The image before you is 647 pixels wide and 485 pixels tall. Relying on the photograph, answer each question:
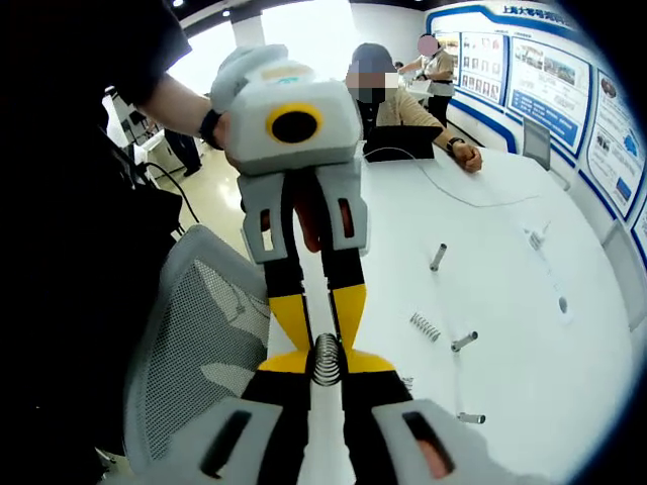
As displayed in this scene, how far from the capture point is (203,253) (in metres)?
0.255

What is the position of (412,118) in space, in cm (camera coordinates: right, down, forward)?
(34.6, -53.7, 69.5)

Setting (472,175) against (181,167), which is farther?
(181,167)

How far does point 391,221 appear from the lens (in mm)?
410

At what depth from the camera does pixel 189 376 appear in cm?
19.1

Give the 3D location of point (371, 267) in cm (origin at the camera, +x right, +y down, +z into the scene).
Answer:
(7.2, 2.8, 34.8)

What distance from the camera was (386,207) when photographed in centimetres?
43.8

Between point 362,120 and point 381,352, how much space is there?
2.835ft

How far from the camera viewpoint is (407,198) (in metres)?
0.452

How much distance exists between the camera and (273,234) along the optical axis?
127mm

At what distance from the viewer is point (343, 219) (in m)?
0.131

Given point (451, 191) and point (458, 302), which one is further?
point (451, 191)

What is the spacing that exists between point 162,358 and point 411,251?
414 mm

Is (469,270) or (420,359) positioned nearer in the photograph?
(420,359)

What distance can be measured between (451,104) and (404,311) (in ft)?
12.777

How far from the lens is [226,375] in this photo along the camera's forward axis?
244mm

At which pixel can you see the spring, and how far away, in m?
[326,362], 0.107 m

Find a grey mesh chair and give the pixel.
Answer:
[201,333]

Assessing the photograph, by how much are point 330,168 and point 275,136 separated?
0.047 m
